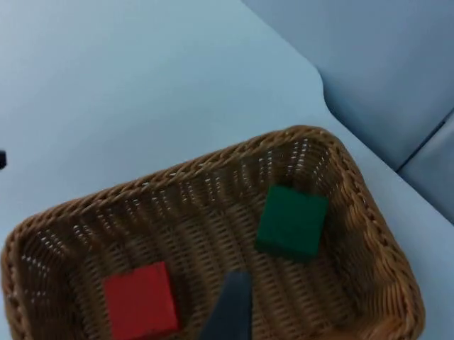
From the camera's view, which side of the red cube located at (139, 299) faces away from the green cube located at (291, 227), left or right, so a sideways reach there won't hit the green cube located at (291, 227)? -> left
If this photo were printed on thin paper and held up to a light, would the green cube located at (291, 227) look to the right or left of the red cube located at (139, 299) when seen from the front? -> right
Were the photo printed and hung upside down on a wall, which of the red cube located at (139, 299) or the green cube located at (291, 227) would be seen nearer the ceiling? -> the red cube
